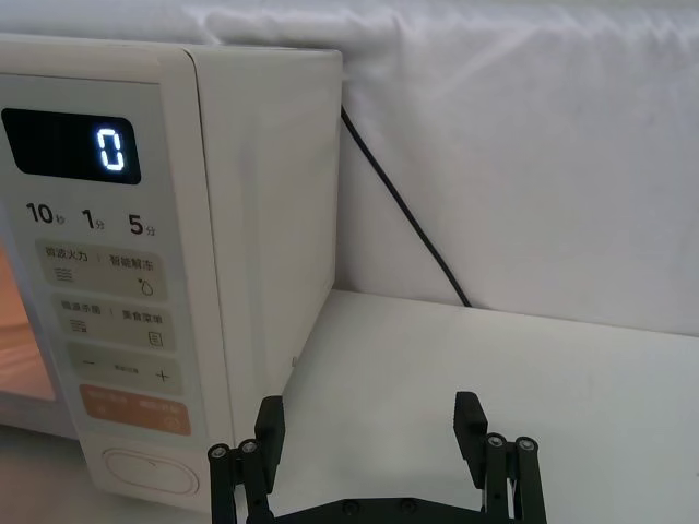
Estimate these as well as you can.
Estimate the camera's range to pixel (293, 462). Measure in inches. Close to 11.5 inches.
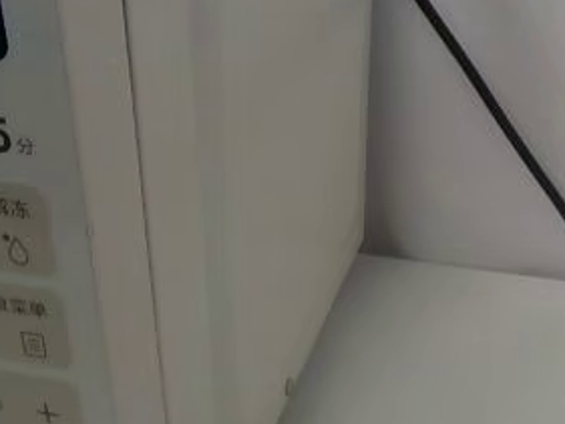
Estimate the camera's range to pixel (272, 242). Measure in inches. Close to 11.9 inches.
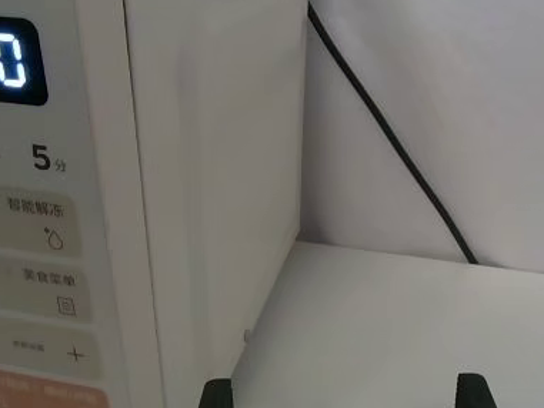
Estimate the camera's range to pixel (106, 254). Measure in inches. Close to 7.1 inches.
